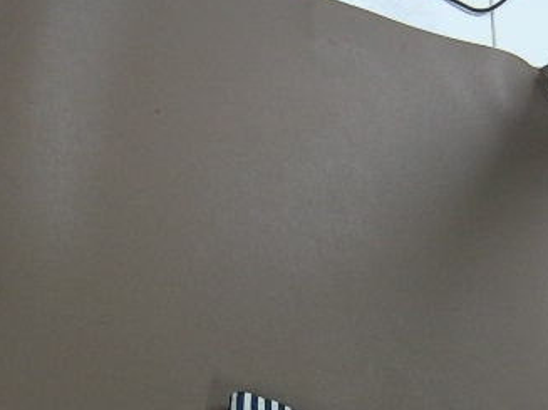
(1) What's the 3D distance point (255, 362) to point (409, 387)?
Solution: 8.2 cm.
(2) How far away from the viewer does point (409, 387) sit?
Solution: 38.7 cm.
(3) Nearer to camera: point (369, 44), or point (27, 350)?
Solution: Point (27, 350).
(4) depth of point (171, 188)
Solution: 38.8 cm.
